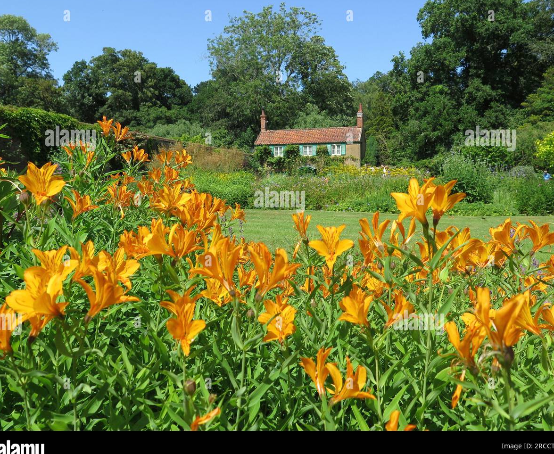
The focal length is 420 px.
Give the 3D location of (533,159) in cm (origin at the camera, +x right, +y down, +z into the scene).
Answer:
(1269, -334, 2090)

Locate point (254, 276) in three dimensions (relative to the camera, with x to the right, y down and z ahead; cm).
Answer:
(-6, 13, 113)

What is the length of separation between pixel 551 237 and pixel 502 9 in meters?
37.9

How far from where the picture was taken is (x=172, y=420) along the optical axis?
838 mm

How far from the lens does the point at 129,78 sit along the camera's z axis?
141 ft

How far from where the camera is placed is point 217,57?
41.2m

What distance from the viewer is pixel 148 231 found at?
119 cm

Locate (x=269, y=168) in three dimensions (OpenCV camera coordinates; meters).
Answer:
(-0.44, -3.49, 25.07)

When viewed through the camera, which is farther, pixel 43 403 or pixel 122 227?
pixel 122 227

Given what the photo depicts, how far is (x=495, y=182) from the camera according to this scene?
46.9ft

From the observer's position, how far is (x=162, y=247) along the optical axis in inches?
37.4

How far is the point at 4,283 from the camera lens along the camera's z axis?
3.41ft

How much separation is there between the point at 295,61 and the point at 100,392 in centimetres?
4291

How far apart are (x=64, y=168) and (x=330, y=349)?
6.46ft

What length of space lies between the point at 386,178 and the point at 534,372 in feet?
48.5

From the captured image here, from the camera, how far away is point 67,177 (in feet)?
6.95

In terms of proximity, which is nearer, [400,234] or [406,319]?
[406,319]

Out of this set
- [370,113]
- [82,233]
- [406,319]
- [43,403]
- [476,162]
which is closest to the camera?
[43,403]

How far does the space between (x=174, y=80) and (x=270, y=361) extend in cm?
5148

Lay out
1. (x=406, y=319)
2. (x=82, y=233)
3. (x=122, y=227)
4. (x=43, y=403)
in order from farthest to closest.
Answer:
(x=122, y=227) > (x=82, y=233) > (x=406, y=319) > (x=43, y=403)

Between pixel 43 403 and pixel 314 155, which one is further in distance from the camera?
pixel 314 155

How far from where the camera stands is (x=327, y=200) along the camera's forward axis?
13653mm
